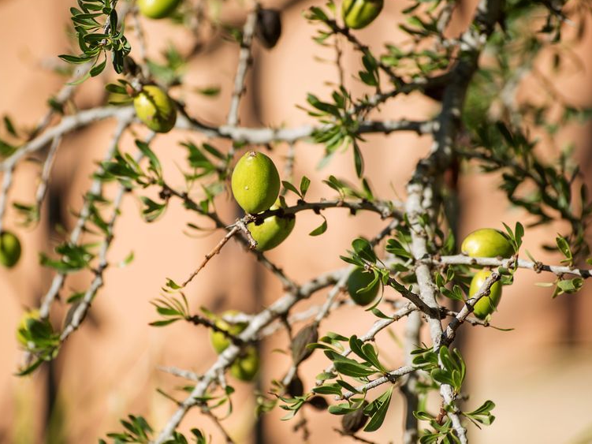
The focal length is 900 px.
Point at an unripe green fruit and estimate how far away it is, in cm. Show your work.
Position in the image: (255, 181)
Edges: (255, 151), (255, 212)
Apparent size = 212 − 151 = 61 px
True size ≈ 2.7 cm
Depth = focal length × true size ÷ apparent size = 900 × 2.7 ÷ 61 = 39.8 cm
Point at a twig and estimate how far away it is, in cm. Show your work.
Position in the image: (103, 259)
Edges: (62, 341), (152, 132)
Apparent size = √((152 − 62)² + (341 − 132)²) = 228 px
True size ≈ 12.3 cm
Depth = focal length × true size ÷ apparent size = 900 × 12.3 ÷ 228 = 48.6 cm
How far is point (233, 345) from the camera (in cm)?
50.1
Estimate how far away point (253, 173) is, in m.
0.40
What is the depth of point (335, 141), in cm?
48.8
